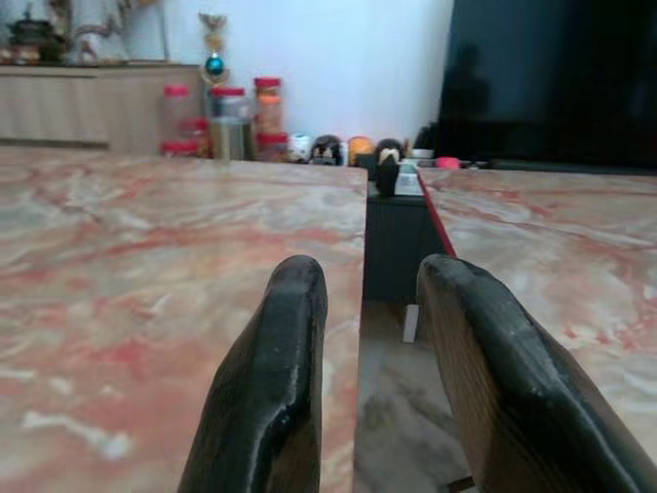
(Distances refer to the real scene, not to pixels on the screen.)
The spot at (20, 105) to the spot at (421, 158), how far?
It comes to 106.1 centimetres.

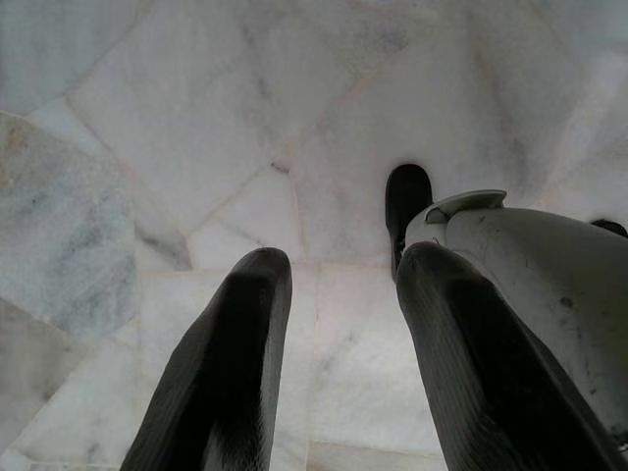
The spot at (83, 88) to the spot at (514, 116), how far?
It comes to 67.6 centimetres.

